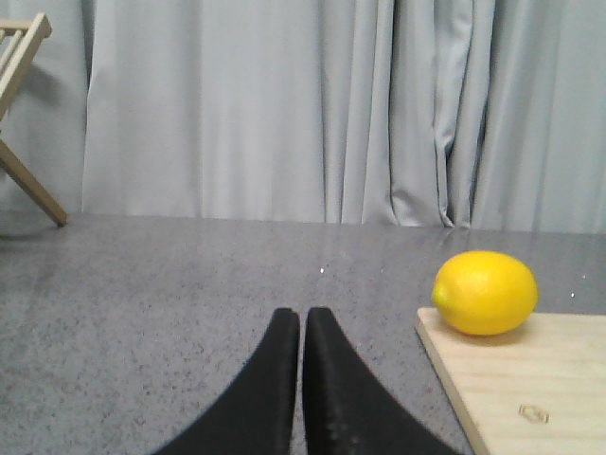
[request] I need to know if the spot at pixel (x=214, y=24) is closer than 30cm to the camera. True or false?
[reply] false
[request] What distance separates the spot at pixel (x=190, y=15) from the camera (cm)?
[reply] 67.4cm
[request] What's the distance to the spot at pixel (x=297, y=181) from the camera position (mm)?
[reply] 729mm
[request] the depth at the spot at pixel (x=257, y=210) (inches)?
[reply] 29.3in
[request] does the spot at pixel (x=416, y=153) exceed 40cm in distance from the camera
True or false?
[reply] true
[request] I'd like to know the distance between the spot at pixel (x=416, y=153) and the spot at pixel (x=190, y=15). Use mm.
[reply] 386mm
